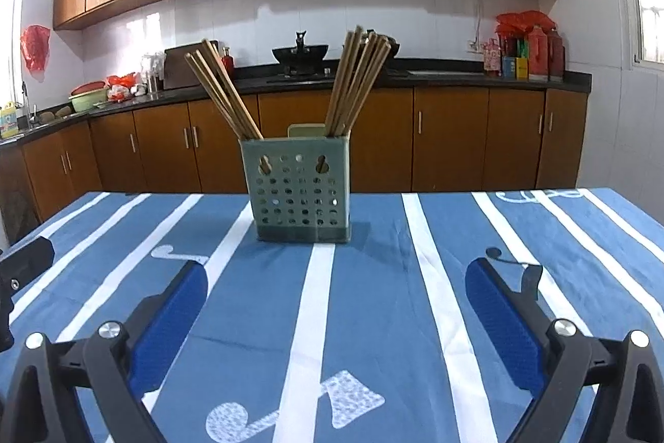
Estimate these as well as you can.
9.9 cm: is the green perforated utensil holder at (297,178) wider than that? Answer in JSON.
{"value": true}
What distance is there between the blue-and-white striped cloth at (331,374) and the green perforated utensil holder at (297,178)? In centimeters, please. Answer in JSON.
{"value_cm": 22.4}
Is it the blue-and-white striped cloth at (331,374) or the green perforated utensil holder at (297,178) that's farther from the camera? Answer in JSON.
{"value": "green perforated utensil holder"}
